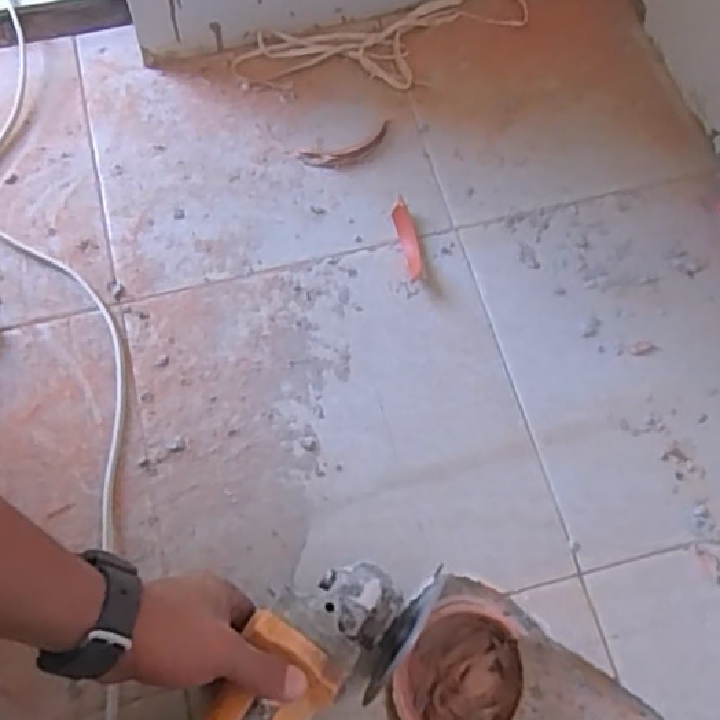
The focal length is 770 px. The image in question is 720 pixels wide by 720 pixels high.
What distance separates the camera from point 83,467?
600mm

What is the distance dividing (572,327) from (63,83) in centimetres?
54.1

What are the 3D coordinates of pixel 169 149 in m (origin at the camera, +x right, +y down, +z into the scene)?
(-0.182, -0.201, 0.708)

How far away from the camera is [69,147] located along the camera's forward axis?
0.706 m

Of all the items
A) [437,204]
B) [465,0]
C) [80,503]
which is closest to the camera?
[80,503]

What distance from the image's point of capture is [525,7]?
0.796 metres

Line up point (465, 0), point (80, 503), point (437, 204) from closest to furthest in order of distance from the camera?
1. point (80, 503)
2. point (437, 204)
3. point (465, 0)

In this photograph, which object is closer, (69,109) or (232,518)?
(232,518)

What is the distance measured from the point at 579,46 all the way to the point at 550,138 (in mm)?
123

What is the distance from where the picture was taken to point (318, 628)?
0.498 meters

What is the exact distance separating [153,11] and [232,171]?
16.5cm

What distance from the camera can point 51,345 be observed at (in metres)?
0.637

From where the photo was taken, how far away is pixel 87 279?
656 millimetres

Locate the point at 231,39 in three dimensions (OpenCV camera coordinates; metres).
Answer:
(-0.129, -0.321, 0.738)

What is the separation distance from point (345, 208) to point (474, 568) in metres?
0.327

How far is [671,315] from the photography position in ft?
2.232

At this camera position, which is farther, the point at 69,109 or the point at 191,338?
the point at 69,109

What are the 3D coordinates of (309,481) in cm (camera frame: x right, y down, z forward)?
(-4.1, 9.4, 61.0)

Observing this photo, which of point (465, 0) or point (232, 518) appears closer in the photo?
point (232, 518)

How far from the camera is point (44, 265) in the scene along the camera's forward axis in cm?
65.8

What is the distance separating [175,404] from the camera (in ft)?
2.038

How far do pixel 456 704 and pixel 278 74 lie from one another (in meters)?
0.587

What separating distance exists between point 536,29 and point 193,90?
0.365 meters
